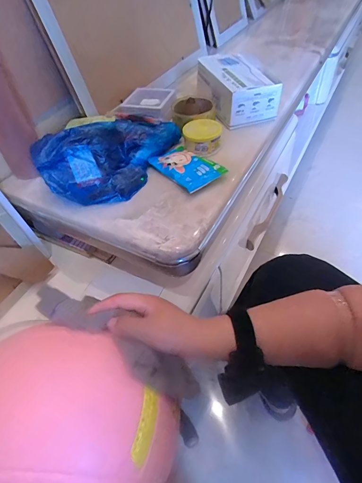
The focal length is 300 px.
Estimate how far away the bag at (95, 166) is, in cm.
46.0
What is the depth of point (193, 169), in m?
0.476
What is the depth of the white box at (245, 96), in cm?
58.8
